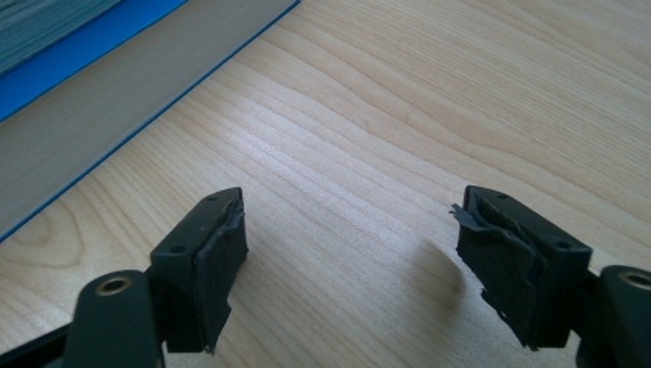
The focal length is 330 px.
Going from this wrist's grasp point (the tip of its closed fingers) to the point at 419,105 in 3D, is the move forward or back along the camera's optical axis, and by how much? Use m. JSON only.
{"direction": "forward", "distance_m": 0.032}

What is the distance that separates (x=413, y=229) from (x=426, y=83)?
0.242 feet

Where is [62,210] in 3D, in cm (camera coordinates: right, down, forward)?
(-8.6, 0.9, 10.8)

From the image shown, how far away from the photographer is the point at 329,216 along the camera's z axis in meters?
0.114

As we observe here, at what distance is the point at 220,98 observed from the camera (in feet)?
0.453

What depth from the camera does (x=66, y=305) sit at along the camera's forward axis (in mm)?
93

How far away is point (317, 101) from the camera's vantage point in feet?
0.463

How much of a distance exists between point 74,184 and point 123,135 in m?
0.023

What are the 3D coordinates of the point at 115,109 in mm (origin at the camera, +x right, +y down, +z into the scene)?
(-72, -26, 114)

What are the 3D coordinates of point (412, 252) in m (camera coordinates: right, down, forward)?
(0.029, 0.022, 0.109)

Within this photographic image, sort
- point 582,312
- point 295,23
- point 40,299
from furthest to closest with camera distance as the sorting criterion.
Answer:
point 295,23, point 40,299, point 582,312

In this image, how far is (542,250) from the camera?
0.064 meters

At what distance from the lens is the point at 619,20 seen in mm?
188

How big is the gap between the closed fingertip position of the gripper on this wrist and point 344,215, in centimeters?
0.5

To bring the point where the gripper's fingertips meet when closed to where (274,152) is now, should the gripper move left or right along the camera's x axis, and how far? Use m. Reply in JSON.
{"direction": "left", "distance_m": 0.028}

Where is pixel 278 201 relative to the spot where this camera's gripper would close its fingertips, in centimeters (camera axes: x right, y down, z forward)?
(-2.5, 0.0, 0.3)

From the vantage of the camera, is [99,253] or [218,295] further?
[99,253]

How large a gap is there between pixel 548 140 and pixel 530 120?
0.012 meters

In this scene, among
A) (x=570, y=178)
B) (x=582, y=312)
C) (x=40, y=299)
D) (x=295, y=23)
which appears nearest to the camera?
(x=582, y=312)

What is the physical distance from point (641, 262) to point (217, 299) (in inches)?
5.40

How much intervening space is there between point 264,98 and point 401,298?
9.4 centimetres

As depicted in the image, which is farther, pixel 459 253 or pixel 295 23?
pixel 295 23

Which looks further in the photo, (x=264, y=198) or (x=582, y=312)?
(x=264, y=198)

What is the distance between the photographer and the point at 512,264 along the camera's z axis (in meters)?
0.070

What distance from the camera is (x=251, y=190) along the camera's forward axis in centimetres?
11.7

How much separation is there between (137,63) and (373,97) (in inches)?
3.58

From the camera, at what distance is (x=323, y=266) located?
4.13 inches
